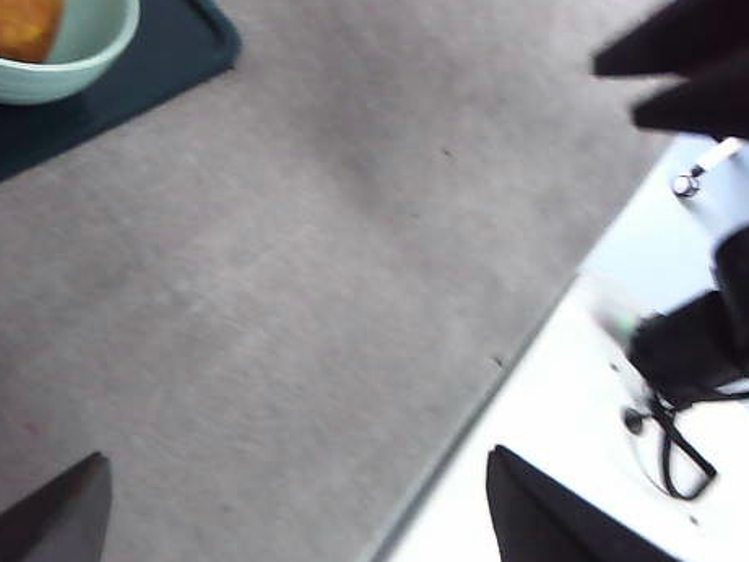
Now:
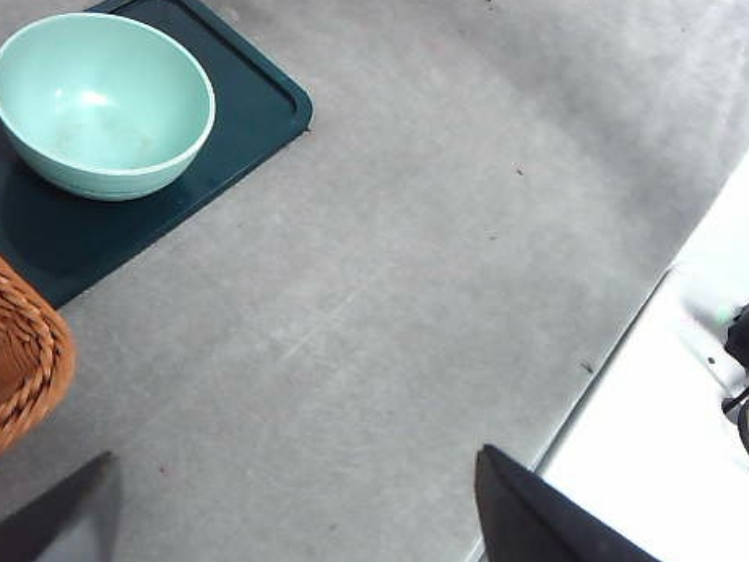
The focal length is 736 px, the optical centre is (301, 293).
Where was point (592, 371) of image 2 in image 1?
[502, 365]
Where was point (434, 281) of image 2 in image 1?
[355, 252]
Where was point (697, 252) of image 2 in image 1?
[604, 258]
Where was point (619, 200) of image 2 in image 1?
[537, 196]
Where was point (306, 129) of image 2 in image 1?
[231, 67]
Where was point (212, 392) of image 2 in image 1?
[99, 343]
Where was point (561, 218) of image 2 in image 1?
[483, 205]
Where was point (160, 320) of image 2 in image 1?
[44, 253]
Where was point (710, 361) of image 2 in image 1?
[613, 368]
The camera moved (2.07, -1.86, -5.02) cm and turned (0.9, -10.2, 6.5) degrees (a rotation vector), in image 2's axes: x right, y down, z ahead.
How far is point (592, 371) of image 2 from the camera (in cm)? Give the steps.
Same point in image 1: (502, 365)
Lens distortion: small
With the camera's turn undone = (502, 365) rotated by (-0.9, 10.2, -6.5) degrees = (660, 349)
Shift in x = 660 - 592 = 68 px
Pixels from centre = 660 - 301 = 359 px
Depth = (focal length * move right - pixels from centre * move ahead) / shift = (736 * 2.07 - 359 * (-5.02)) / 68 = (1523.52 - (-1802.18)) / 68 = 3325.7 / 68 = 48.9 cm
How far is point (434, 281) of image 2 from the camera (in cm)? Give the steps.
Same point in image 1: (355, 252)
Lens distortion: small
With the camera's turn undone = (355, 252) rotated by (-0.9, 10.2, -6.5) degrees = (485, 249)
Shift in x = 485 - 434 = 51 px
Pixels from centre = 485 - 301 = 184 px
Depth = (focal length * move right - pixels from centre * move ahead) / shift = (736 * 2.07 - 184 * (-5.02)) / 51 = (1523.52 - (-923.68)) / 51 = 2447.2 / 51 = 48.0 cm
